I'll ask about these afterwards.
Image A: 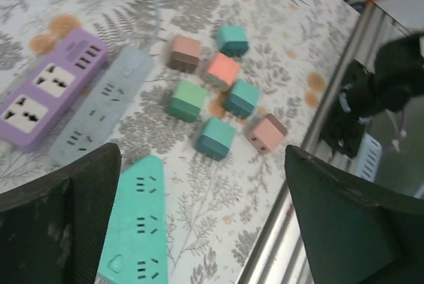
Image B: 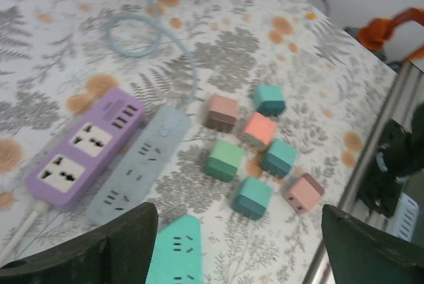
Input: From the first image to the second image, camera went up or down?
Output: up
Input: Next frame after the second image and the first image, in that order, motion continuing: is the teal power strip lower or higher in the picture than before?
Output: higher
